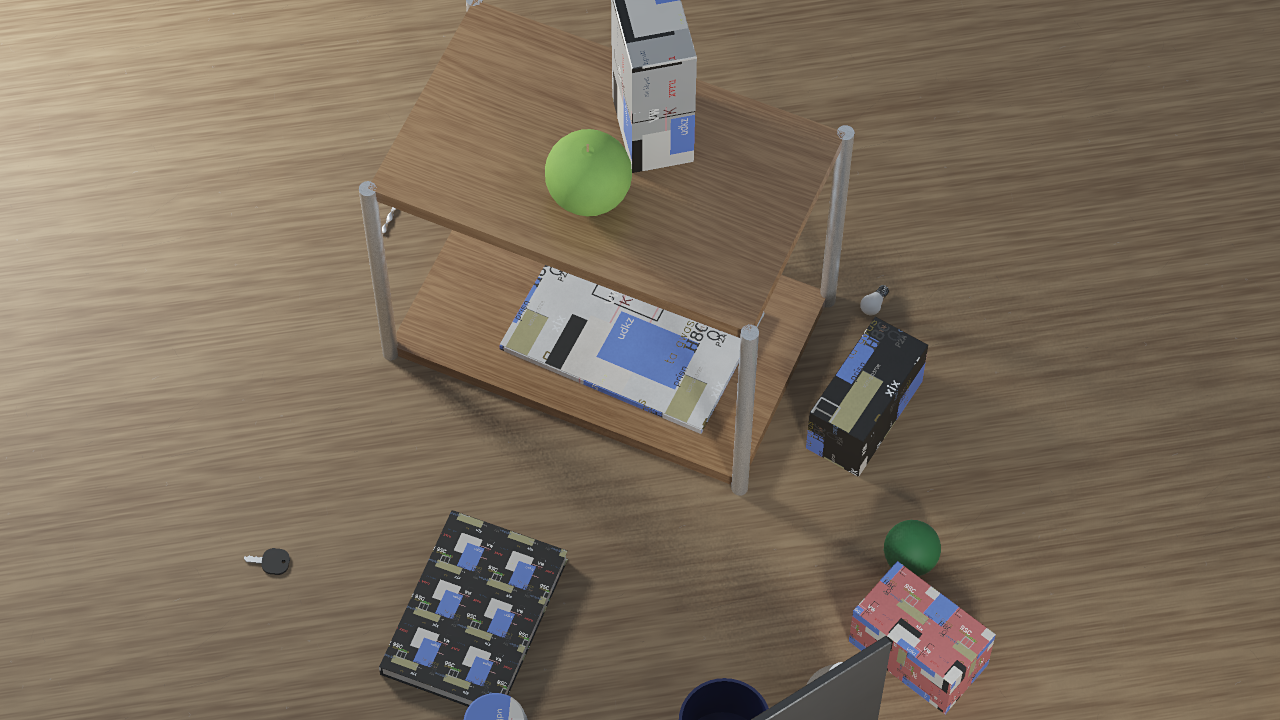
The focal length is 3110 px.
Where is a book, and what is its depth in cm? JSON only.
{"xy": [473, 611], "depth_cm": 305.3}
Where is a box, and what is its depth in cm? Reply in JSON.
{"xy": [923, 636], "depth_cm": 298.1}
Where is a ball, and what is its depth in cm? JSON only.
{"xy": [913, 546], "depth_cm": 305.0}
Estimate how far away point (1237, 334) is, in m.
3.229
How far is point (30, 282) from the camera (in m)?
3.257
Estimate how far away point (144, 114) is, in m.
3.359
